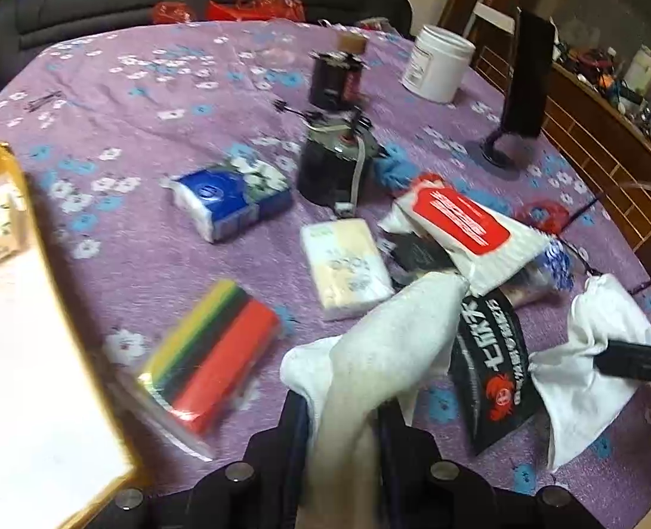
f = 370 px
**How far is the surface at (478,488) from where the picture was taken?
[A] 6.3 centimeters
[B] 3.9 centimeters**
A

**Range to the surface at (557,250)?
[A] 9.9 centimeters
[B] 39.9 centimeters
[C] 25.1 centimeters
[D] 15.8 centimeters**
C

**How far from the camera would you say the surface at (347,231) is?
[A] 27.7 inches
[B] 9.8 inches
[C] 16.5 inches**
B

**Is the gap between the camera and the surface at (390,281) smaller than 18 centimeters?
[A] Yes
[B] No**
B

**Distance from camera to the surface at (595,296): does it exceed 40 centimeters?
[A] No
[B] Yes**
A

